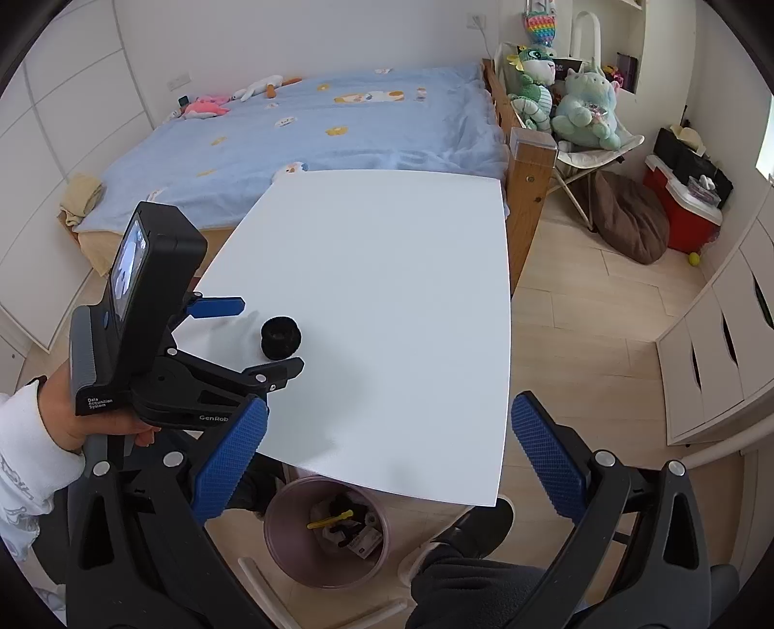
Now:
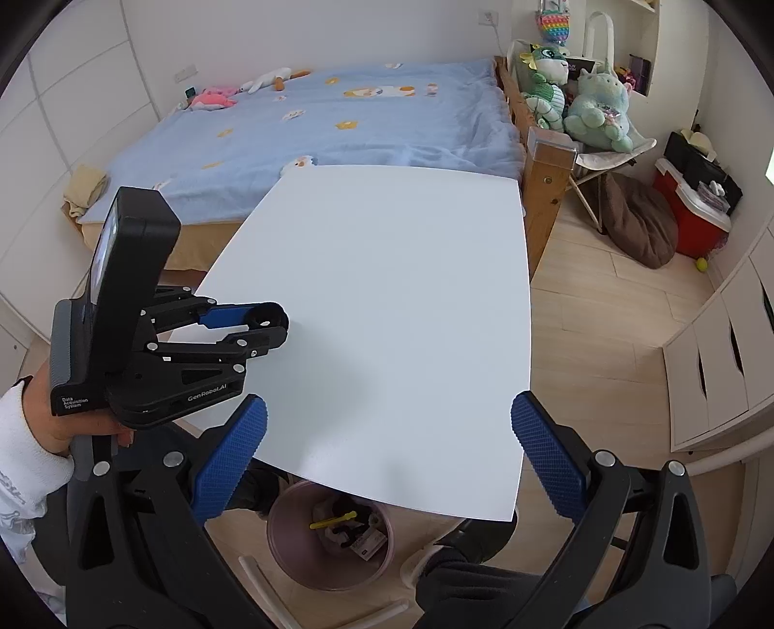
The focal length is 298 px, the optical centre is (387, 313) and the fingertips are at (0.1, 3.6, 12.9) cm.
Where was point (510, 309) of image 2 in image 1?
[490, 306]
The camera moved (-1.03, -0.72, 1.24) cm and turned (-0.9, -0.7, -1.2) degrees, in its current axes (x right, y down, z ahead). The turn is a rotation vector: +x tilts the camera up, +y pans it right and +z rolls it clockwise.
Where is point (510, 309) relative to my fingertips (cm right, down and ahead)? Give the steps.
In image 1: (490, 306)
Lens distortion: too large to triangulate
Estimated depth ≈ 24.0 cm
Right of the camera ≈ 10.6 cm
Down from the camera ≈ -0.4 cm
From the fingertips = (right, down, depth) − fingertips = (10.6, -0.4, 24.0) − (0.1, 3.6, 12.9) = (10.5, -4.0, 11.1) cm
Would closing now pinch that exact spot? no
